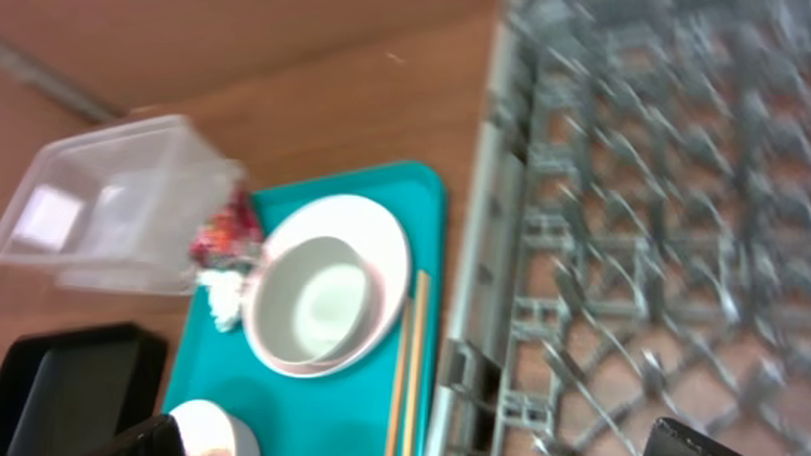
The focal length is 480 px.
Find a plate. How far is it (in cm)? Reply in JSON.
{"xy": [348, 217], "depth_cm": 48.7}
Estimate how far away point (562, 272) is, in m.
0.365
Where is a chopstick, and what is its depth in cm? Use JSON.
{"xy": [404, 333], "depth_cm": 42.2}
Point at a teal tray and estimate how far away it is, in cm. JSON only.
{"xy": [318, 418], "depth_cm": 43.2}
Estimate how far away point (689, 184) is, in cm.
35.3
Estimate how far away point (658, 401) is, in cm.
31.4
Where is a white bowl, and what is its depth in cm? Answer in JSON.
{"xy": [312, 296], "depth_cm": 48.2}
